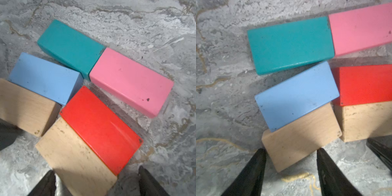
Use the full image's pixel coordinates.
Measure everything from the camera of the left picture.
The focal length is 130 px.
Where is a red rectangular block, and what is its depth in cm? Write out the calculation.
Pixel: (100, 128)
Endpoints: (69, 101), (130, 158)
Span in the image = √((130 − 69)² + (158 − 101)²) = 83 px
Real span ≈ 5.7 cm
Depth = focal length × real span / span in the image = 130 × 5.7 / 83 = 8.9 cm
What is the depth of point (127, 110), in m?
0.109
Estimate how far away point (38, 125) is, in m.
0.098
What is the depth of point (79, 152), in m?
0.090
